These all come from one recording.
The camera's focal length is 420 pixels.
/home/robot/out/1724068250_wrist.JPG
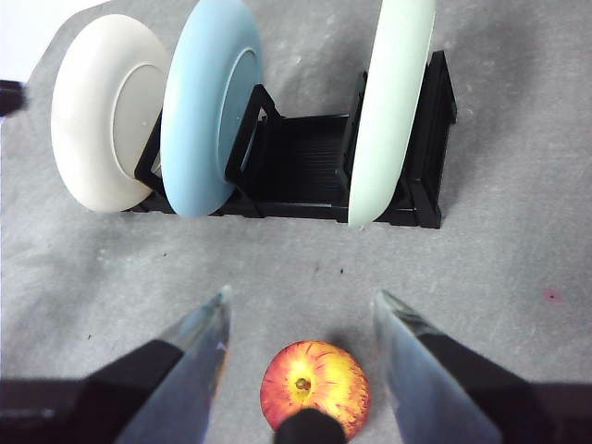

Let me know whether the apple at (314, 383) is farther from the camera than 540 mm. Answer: no
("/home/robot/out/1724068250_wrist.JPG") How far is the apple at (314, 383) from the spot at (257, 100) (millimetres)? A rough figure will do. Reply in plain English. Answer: 269 mm
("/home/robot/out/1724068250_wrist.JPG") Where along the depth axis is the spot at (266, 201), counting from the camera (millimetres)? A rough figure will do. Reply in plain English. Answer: Close to 416 mm.
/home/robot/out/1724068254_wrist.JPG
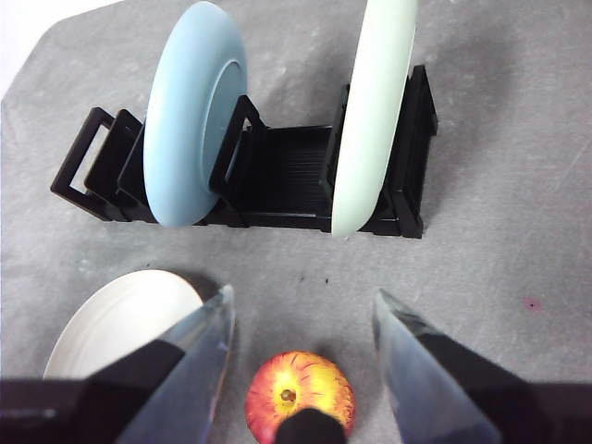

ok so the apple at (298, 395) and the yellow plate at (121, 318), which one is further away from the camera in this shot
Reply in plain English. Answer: The yellow plate is further.
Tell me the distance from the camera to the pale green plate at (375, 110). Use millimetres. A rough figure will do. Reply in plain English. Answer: The camera is 222 mm from the pale green plate at (375, 110).
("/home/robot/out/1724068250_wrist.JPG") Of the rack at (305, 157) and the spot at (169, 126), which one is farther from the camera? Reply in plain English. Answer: the rack at (305, 157)
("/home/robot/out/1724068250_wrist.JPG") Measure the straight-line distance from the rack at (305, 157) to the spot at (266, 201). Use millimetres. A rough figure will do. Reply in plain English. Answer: Approximately 65 mm.
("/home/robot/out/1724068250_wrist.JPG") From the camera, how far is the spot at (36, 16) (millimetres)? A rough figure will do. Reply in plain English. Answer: Close to 895 mm.
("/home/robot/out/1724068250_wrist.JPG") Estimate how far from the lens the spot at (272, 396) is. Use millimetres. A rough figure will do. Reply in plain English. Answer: About 283 mm.
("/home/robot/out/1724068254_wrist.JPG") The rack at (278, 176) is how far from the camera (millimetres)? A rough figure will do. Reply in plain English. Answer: About 441 mm.
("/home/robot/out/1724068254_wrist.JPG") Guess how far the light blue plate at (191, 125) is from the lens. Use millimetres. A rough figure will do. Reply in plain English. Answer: 301 mm from the camera.
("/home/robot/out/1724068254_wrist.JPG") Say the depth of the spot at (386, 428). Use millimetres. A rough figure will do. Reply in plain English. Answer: That's 301 mm.
